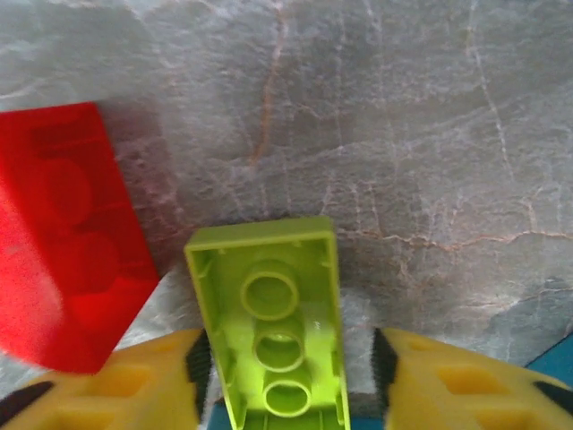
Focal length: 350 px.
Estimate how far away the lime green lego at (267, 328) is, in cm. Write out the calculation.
Physical size ≈ 3.2 cm
Edges: (208, 333), (340, 322)
Size in pixels = √((340 − 208)² + (333 − 322)²) = 132 px
Depth = focal length × physical size / size in pixels = 350 × 3.2 / 132 = 8.5 cm
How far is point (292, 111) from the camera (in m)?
0.077
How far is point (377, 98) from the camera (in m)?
0.076
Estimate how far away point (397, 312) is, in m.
0.096
